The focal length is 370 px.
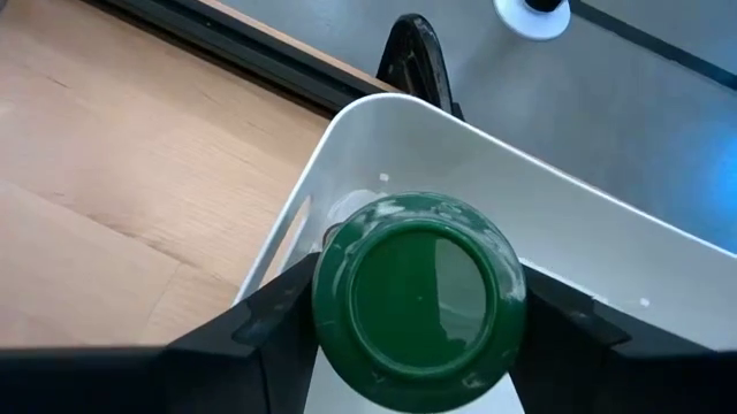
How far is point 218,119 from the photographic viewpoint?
0.651 feet

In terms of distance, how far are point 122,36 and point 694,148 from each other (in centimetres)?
175.5

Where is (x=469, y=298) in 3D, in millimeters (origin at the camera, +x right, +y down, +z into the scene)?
(21, 19, 75)

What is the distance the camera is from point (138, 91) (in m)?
0.20

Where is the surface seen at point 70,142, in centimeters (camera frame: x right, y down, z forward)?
(-14.8, -3.1, 18.4)

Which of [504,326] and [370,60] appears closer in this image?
[504,326]

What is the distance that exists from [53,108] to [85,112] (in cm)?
1.5

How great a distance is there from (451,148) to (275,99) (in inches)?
4.50

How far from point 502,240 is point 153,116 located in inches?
7.42

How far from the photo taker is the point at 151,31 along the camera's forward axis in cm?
20.4

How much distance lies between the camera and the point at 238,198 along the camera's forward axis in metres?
0.19

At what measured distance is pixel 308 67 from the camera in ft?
0.65

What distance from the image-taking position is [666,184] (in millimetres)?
1285

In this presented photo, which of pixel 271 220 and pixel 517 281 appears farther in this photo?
pixel 271 220

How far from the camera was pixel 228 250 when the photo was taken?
183mm

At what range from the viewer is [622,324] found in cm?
6.4

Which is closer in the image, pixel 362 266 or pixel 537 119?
pixel 362 266

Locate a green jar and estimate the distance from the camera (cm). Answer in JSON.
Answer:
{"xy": [417, 301], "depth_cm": 7.5}
